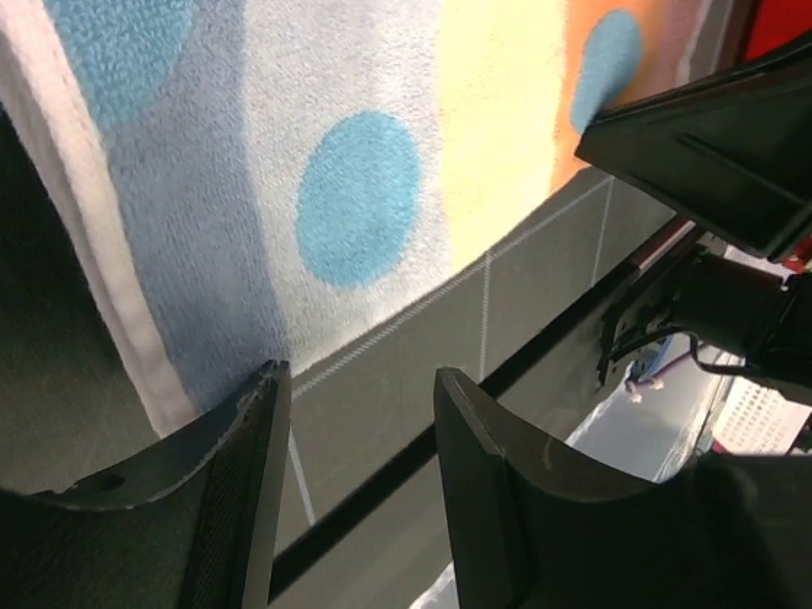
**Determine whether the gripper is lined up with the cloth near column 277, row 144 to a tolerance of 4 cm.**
no

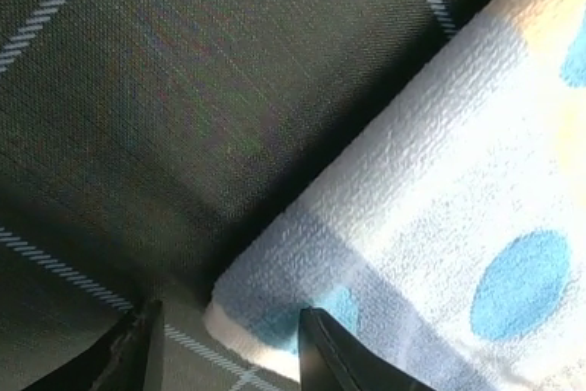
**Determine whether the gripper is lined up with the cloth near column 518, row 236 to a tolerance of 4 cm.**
no

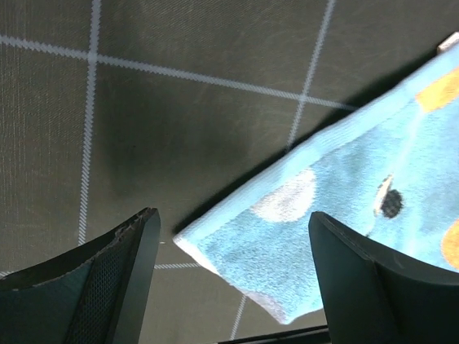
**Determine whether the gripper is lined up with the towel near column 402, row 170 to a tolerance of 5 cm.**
no

